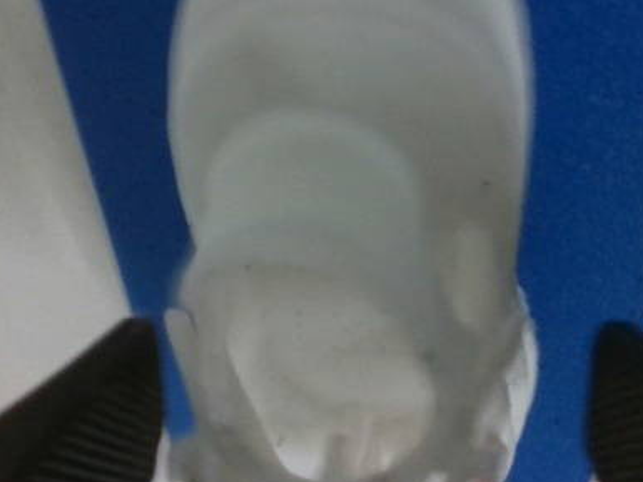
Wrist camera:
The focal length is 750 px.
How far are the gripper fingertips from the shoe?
Approximately 3.1 centimetres.
